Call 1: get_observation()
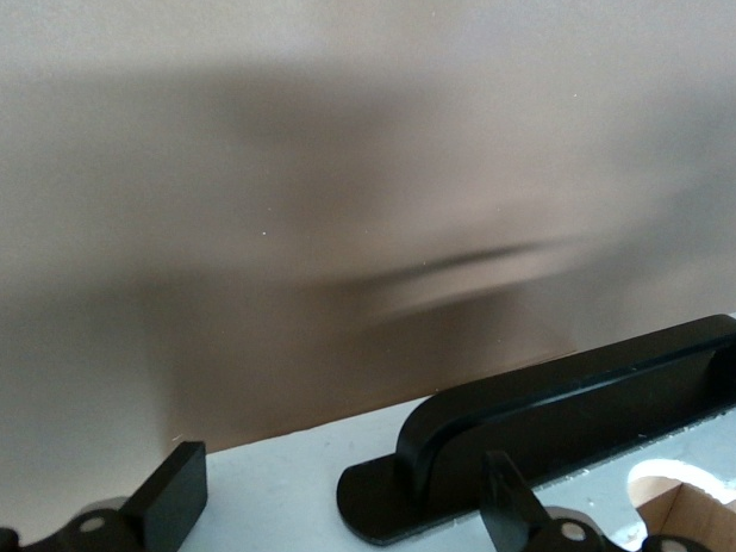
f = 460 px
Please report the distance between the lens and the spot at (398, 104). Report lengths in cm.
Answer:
24.3 cm
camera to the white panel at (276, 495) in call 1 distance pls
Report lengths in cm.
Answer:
15.2 cm
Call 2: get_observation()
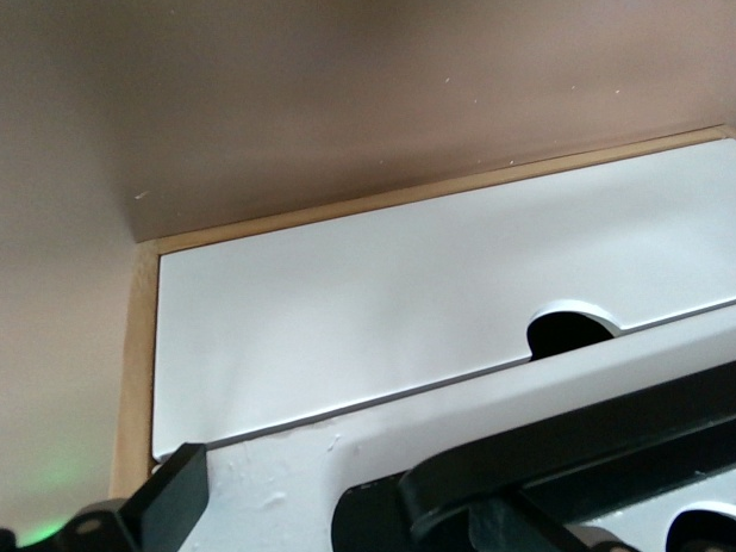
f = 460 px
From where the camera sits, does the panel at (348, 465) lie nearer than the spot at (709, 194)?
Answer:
yes
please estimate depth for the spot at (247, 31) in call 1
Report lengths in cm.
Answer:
20.1 cm
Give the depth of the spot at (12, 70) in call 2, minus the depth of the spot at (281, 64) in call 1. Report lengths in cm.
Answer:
-5.6 cm
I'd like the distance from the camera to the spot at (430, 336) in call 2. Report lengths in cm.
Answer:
18.7 cm
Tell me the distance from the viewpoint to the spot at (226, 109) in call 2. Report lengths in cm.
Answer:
18.7 cm
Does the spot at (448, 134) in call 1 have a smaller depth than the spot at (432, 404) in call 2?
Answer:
no
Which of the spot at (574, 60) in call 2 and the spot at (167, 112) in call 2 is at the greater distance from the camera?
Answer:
the spot at (574, 60) in call 2
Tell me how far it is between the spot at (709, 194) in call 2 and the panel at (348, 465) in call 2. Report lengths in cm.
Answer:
22.6 cm
